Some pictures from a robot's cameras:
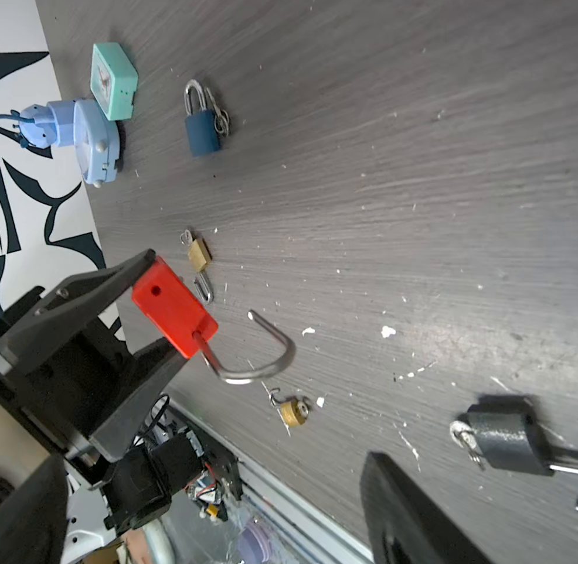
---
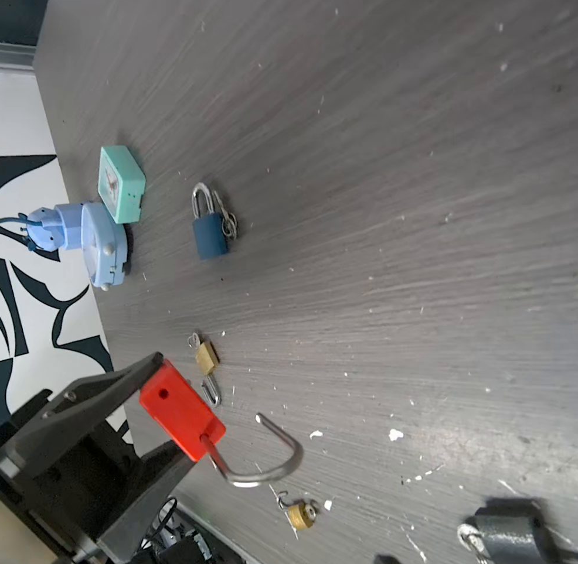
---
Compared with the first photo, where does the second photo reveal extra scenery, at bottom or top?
top
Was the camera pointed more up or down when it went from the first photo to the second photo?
up
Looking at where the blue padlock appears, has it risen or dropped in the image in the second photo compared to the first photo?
dropped
